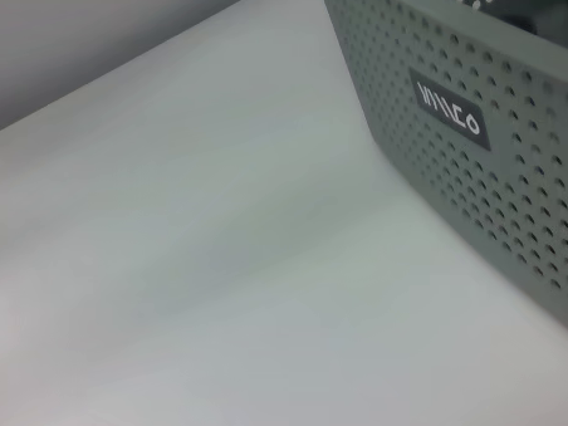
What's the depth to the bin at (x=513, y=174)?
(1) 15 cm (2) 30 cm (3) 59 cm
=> (2) 30 cm
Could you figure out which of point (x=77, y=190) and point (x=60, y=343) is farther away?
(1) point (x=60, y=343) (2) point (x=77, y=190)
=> (2) point (x=77, y=190)
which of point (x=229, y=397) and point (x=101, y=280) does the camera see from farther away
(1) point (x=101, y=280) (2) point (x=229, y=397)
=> (1) point (x=101, y=280)
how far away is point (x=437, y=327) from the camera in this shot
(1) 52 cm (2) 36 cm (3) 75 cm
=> (2) 36 cm
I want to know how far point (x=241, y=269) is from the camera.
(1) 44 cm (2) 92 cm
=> (1) 44 cm
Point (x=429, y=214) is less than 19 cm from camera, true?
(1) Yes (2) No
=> (2) No
